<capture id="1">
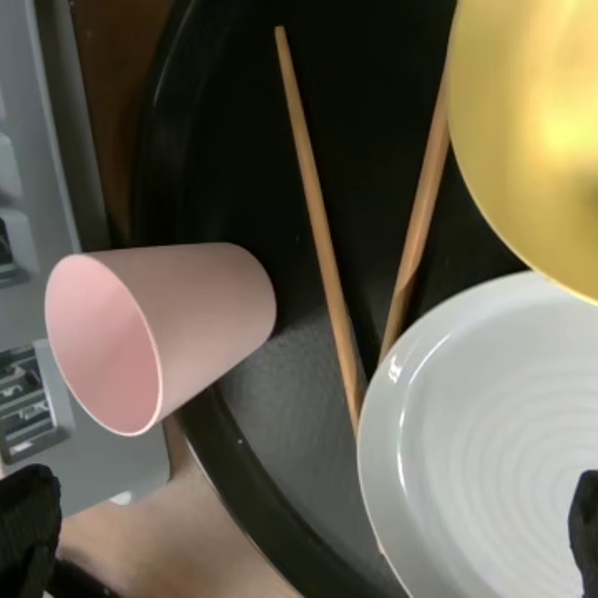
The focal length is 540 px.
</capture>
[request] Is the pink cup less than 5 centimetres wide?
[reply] No.
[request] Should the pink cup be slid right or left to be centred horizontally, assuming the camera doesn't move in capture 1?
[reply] right
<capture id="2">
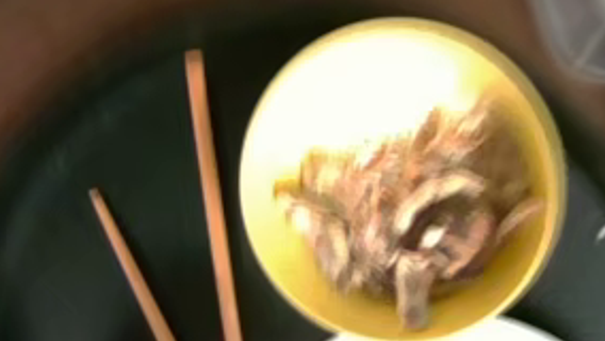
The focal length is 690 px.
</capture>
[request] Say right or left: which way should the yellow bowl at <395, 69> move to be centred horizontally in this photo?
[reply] left
